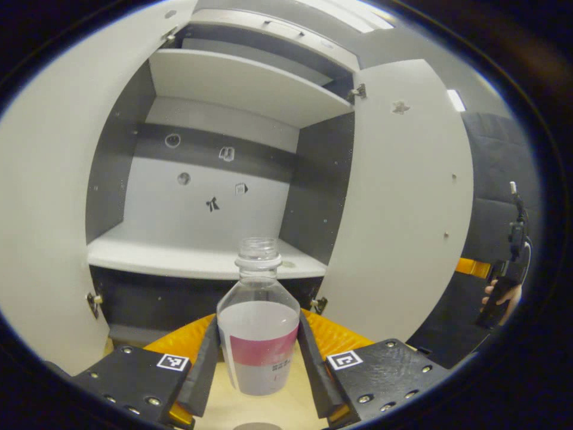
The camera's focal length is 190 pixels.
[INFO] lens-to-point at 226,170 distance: 52.8 centimeters
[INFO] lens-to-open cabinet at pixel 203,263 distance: 30.2 centimeters
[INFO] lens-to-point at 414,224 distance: 25.8 centimeters
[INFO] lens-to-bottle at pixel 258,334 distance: 9.8 centimeters
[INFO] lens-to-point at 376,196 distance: 33.3 centimeters
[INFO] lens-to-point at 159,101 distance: 37.7 centimeters
